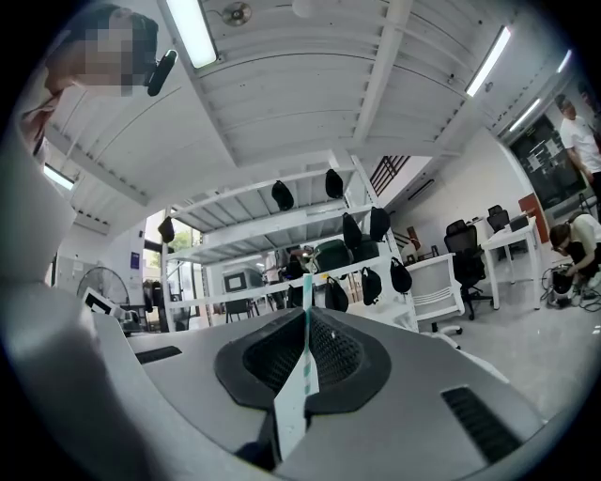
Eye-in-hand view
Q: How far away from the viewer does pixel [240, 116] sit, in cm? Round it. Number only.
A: 131
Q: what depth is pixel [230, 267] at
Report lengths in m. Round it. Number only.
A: 1.17
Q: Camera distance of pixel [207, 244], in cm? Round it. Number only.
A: 101
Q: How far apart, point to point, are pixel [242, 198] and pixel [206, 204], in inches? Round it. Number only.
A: 14
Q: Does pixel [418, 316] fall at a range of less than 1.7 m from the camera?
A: Yes.
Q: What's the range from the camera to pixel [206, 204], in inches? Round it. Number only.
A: 44
